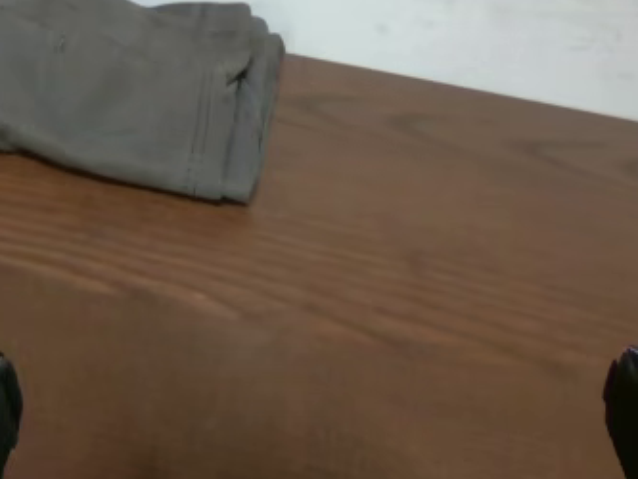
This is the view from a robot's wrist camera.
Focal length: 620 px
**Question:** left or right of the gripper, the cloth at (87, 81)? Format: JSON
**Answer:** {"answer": "left"}

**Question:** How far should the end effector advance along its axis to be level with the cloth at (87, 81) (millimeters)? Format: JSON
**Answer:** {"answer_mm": 341}

